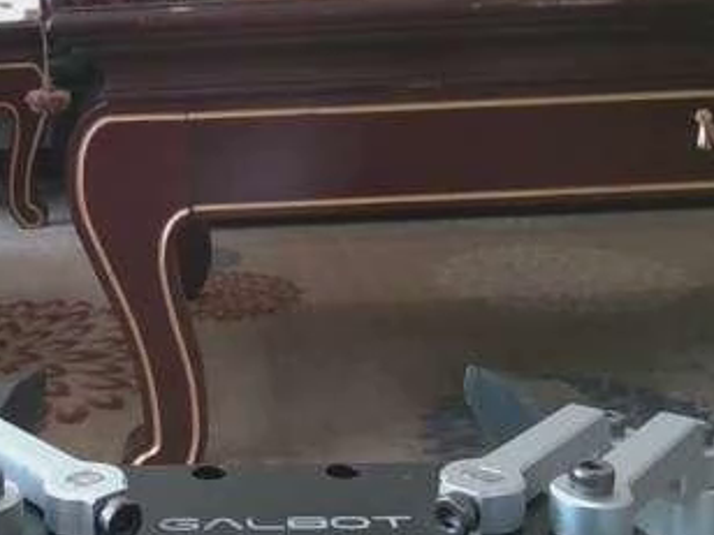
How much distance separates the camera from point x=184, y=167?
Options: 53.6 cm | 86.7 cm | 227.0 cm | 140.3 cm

86.7 cm

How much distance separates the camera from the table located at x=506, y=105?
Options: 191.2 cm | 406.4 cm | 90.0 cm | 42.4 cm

90.0 cm

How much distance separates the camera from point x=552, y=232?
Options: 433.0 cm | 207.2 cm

207.2 cm

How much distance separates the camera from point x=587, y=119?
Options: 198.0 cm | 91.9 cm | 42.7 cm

91.9 cm

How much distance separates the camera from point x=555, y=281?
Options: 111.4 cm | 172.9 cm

172.9 cm

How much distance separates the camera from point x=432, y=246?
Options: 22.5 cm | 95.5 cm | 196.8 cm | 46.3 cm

196.8 cm

